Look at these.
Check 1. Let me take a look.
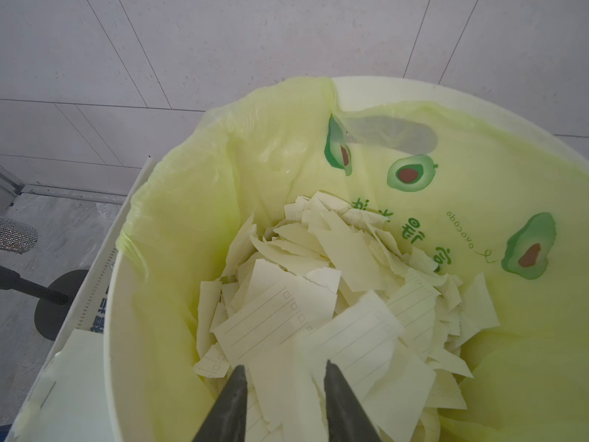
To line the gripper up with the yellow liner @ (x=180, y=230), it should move seven centimetres left and two centimetres up.
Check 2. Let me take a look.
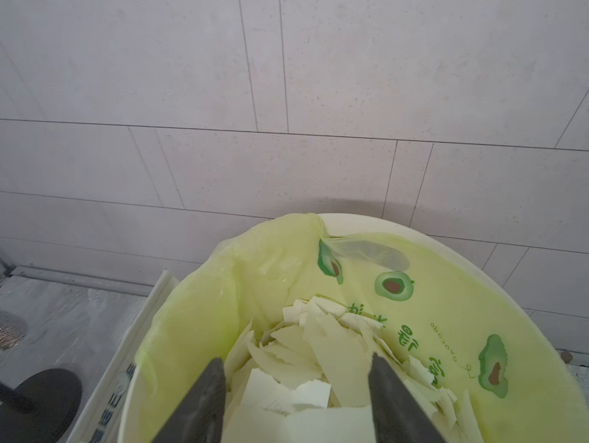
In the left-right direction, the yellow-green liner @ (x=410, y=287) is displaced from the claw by eleven centimetres right.
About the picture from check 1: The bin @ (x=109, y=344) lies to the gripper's left.
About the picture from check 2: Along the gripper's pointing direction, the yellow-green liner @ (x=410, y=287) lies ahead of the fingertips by fifteen centimetres.
